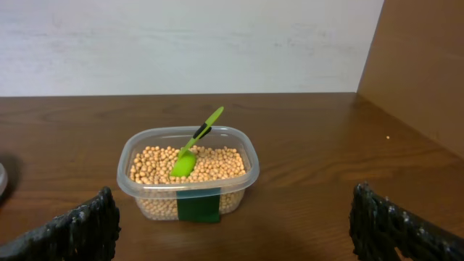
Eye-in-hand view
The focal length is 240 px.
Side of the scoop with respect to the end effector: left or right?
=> left
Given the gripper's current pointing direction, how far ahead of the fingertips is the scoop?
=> 7.0in
